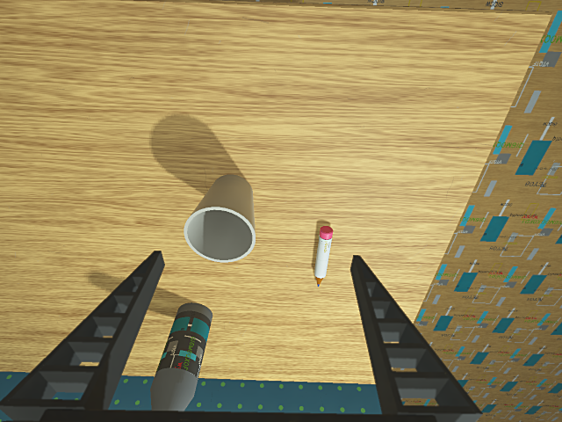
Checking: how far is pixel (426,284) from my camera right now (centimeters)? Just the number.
43.6

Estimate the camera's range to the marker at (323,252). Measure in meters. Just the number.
0.384

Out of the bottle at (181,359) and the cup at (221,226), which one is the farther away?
bottle

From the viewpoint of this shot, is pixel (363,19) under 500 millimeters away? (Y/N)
Y.

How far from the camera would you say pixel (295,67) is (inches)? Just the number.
10.9

